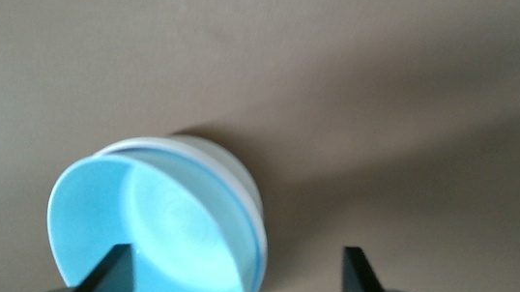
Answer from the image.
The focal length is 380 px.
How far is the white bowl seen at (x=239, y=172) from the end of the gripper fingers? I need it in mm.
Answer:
68 mm.
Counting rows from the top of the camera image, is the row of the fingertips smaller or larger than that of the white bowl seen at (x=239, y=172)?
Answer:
Larger.
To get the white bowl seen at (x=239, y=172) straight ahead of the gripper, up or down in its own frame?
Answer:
Up.
